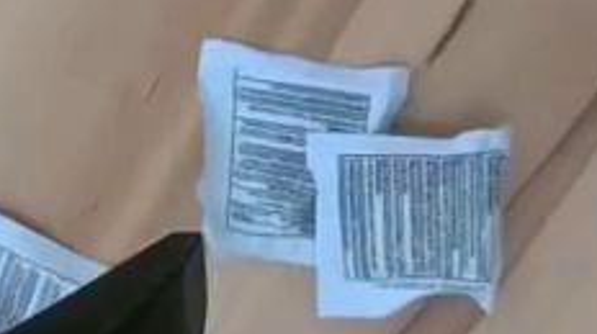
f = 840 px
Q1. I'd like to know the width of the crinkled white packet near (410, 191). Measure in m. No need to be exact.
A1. 0.05 metres

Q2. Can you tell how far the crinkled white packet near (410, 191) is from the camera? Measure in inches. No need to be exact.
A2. 8 inches

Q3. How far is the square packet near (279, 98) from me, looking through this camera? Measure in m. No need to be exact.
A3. 0.21 metres

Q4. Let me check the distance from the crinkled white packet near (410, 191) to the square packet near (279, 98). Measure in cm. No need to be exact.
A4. 4 centimetres

